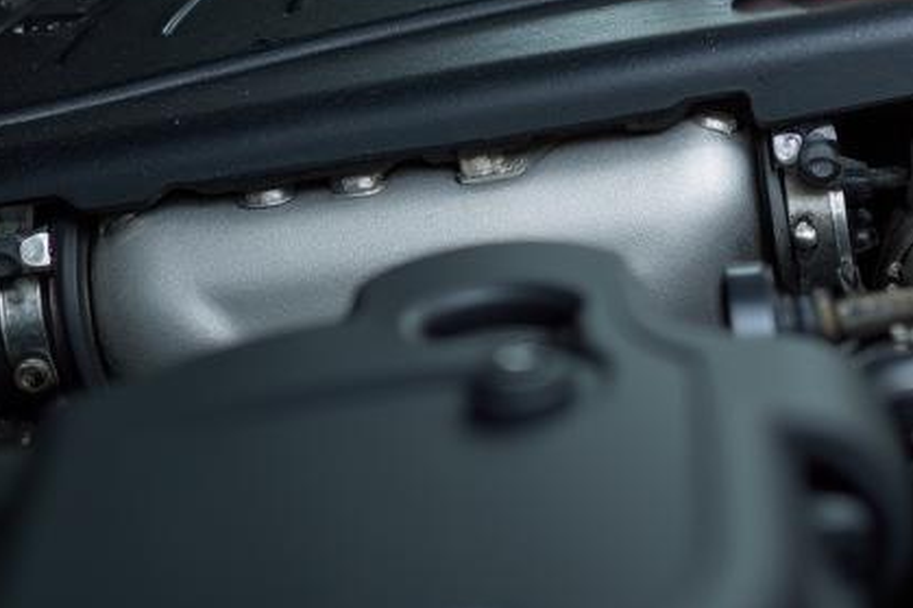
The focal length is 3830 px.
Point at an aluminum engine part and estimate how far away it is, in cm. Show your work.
Position in the image: (412, 216)
Edges: (96, 290), (755, 184)
Size in the image = sqrt((755 - 96)**2 + (290 - 184)**2) = 667 px
True size ~ 19.3 cm
Distance from the camera = focal length * true size / size in the image = 3830 * 19.3 / 667 = 110.8 cm
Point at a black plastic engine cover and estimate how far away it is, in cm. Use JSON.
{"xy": [463, 513], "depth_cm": 88.1}
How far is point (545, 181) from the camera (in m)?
1.117
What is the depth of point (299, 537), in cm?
87.9
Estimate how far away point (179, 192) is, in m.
1.114
